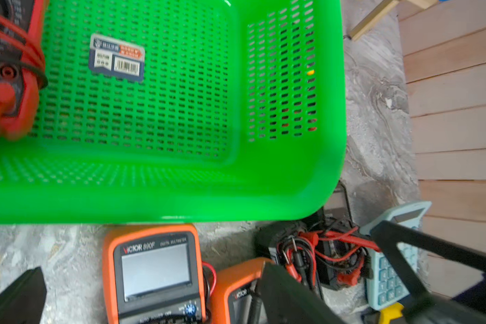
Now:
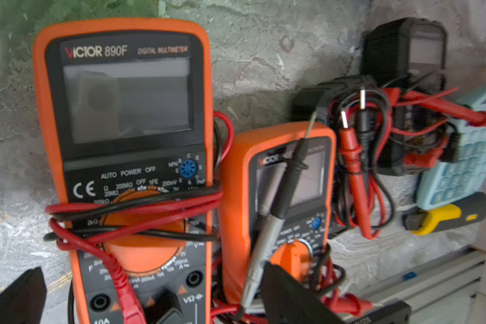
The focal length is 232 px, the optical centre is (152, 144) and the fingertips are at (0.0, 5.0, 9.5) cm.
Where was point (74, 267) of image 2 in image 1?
out of view
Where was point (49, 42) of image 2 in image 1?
[115, 246]
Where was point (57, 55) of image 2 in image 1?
[119, 251]
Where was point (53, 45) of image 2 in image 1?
[117, 247]
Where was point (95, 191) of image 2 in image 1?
out of view
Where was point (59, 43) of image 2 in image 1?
[120, 245]
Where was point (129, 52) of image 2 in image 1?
[155, 245]
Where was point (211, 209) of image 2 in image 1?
out of view
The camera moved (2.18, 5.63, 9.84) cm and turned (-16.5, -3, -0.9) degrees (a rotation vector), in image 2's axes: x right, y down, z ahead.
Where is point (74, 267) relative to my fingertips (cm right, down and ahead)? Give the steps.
Same point in image 1: out of view, so can't triangulate
Estimated depth: about 11.2 cm
Right of the camera: about -3.8 cm
Down from the camera: about 5.6 cm
Offset = (right, down, depth) - fingertips = (-3.8, 5.6, 11.2) - (0.0, 5.0, 9.5) = (-3.8, 0.6, 1.7) cm
If I closed now, would that point be between the fingertips? maybe
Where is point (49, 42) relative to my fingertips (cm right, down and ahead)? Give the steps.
Same point in image 1: (115, 246)
Lens distortion: small, but non-square pixels can throw off triangulation
Estimated depth: about 9.3 cm
Right of the camera: about -4.2 cm
Down from the camera: about -3.9 cm
Offset = (right, down, depth) - fingertips = (-4.2, -3.9, 9.3) - (0.0, 5.0, 9.5) = (-4.2, -8.9, -0.2) cm
If I closed now, would that point be between the fingertips? no
